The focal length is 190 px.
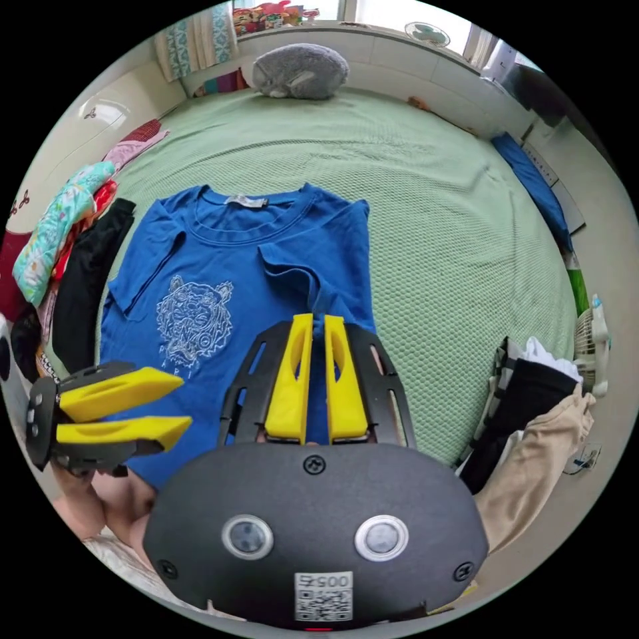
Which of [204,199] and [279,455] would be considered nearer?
[279,455]

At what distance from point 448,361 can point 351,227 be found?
8.16 inches

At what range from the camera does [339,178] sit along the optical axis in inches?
10.04

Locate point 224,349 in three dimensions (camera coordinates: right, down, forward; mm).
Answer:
(-115, 29, 202)

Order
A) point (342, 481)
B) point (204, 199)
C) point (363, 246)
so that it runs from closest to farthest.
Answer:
point (342, 481) < point (363, 246) < point (204, 199)

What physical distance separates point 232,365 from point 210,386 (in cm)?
4.3

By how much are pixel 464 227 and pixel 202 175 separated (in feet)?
1.713

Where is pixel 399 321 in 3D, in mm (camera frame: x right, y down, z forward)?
(91, -4, 207)

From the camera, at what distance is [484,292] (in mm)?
216

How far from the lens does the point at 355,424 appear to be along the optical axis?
0.062 m

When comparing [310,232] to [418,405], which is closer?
[418,405]

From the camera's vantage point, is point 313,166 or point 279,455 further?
point 313,166

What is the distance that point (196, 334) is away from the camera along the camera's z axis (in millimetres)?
204

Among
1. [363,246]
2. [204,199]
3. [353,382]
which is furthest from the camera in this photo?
[204,199]

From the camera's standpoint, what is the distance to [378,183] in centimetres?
25.7

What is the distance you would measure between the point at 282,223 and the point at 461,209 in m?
0.338

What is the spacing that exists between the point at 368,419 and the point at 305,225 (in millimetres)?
247

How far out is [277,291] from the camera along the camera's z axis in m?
0.215

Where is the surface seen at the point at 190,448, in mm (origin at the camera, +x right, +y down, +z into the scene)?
(-177, 166, 178)

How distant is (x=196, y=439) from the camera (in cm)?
18.3

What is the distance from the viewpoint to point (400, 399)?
0.070m

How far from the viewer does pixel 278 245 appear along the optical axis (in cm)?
22.7

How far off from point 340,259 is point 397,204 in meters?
0.155
